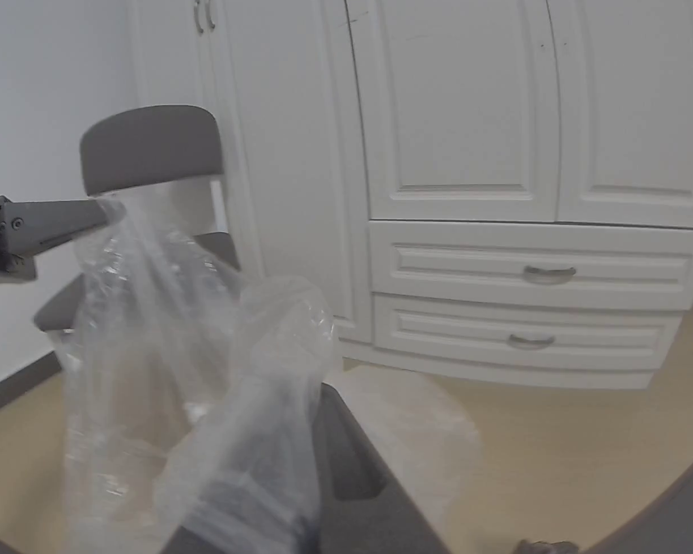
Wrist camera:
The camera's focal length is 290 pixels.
(1) Guess how far the surface at (320, 208) is from the lens.
A) 59.0 inches B) 125.2 inches C) 27.8 inches
Solution: C
(2) Guess how far the surface at (481, 237) is from the lens.
A) 14.0 inches B) 23.3 inches
Solution: B
(3) Guess how far the surface at (522, 100) is from the lens.
A) 18.0 inches B) 8.5 inches
Solution: A
(4) Guess how far the surface at (136, 170) is from the lens.
A) 237.0 inches B) 23.2 inches C) 50.4 inches D) 109.3 inches
Solution: B
(5) Guess how far the surface at (200, 94) is from the lens.
A) 26.2 inches B) 14.8 inches
Solution: A
(6) Guess how far the surface at (266, 44) is from the lens.
A) 10.7 inches B) 21.6 inches
Solution: B
(7) From the surface at (481, 237), how far is the surface at (411, 88)?
A) 27.8 inches B) 13.2 inches C) 124.1 inches D) 58.7 inches
Solution: B
(8) From the viewpoint of this shot, is the surface at (411, 88) under 8 inches away?
A) No B) Yes
Solution: A
